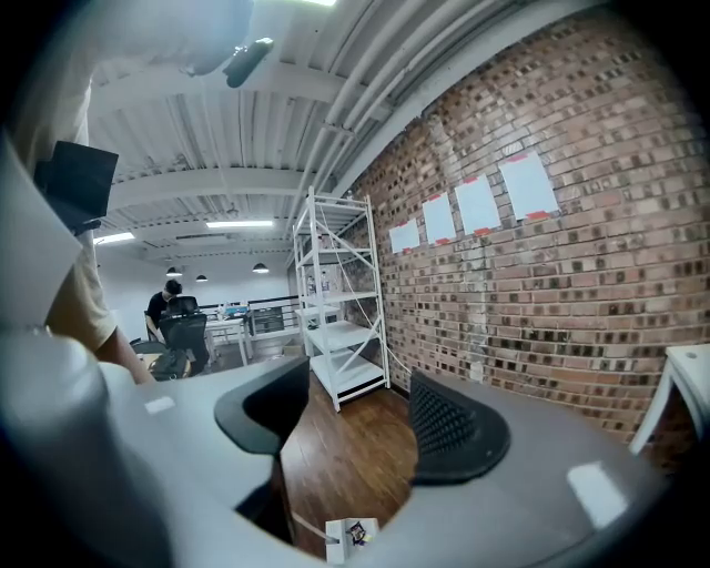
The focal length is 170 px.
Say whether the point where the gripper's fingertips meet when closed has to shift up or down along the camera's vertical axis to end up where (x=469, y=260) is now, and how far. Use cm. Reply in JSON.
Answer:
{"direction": "up", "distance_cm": 15.5}

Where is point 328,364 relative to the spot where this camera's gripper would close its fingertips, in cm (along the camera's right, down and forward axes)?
(-22.1, 66.0, 118.4)

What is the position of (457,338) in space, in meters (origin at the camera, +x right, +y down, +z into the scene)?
(0.630, 0.378, 0.921)

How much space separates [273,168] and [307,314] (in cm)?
221.7

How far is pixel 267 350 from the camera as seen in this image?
2955mm

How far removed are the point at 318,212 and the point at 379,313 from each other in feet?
3.66

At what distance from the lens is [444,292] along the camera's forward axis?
995 mm

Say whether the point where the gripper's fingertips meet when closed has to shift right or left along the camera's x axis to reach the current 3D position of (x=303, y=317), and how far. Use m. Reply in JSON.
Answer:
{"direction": "left", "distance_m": 0.684}

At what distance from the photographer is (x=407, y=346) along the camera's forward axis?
131.7 centimetres

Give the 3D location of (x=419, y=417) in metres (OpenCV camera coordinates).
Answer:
(0.036, 0.079, 0.076)

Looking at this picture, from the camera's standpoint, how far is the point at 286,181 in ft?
7.18

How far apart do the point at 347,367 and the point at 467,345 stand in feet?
4.28

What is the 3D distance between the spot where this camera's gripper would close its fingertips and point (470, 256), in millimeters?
979

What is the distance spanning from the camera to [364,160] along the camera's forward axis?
161.6cm

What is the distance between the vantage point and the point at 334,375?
1.31 metres

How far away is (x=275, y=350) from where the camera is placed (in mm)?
2944

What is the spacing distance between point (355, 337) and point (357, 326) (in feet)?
1.28

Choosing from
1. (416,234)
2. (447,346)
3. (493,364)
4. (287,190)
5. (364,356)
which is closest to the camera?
(493,364)

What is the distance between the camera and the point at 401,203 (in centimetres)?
125.4

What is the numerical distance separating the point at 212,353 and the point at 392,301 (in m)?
3.22

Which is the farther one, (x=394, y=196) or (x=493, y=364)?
(x=394, y=196)

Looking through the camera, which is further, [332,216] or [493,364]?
[332,216]

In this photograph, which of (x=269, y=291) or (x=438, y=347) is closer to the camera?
(x=438, y=347)

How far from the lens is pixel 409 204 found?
1.18m

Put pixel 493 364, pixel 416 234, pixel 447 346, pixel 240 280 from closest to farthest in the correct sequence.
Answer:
pixel 493 364
pixel 447 346
pixel 416 234
pixel 240 280

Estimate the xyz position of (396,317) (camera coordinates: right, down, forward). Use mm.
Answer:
(351, 345, 1423)

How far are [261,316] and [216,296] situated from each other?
1598mm
